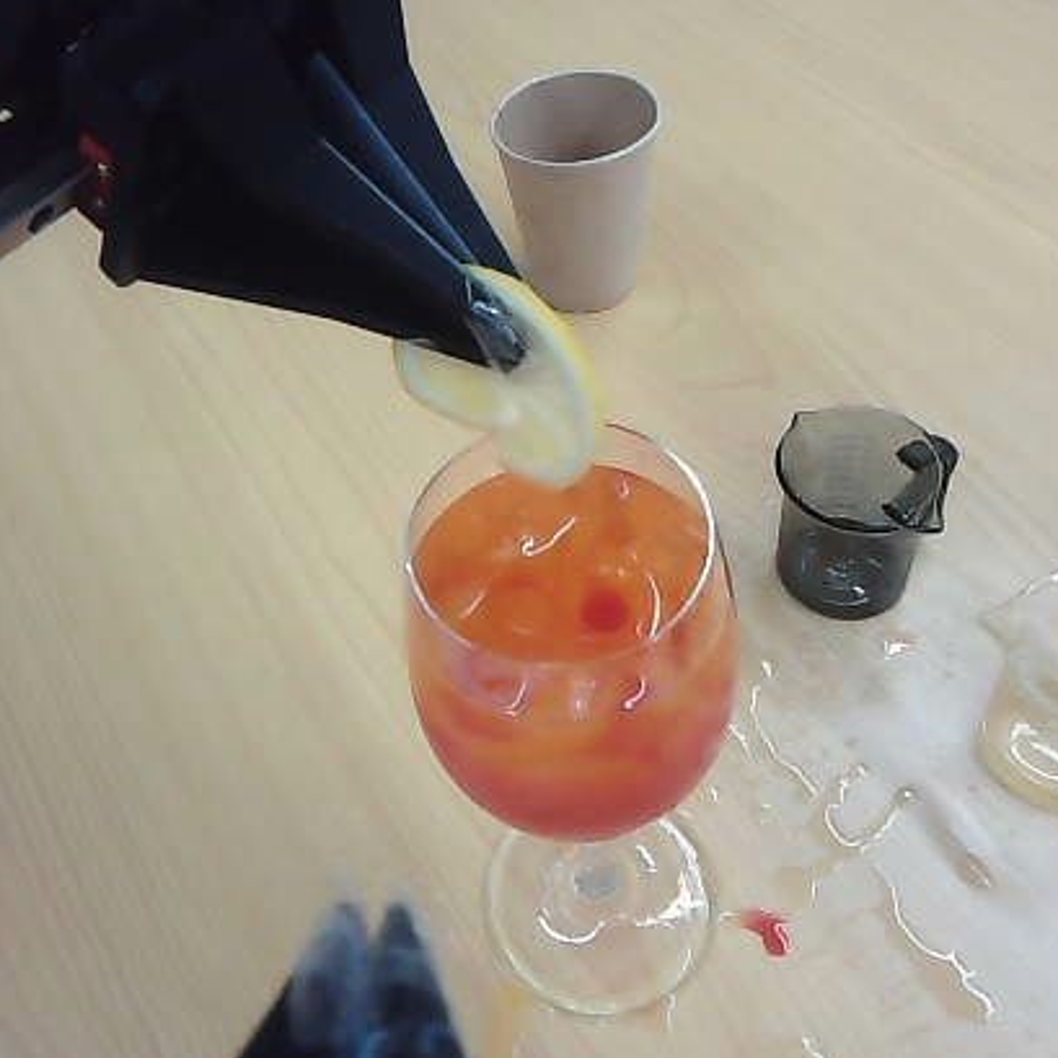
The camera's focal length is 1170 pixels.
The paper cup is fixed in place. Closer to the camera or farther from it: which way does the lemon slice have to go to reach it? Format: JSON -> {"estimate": "farther"}
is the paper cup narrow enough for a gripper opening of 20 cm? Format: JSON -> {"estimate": true}
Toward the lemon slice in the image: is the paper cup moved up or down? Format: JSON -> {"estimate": "down"}
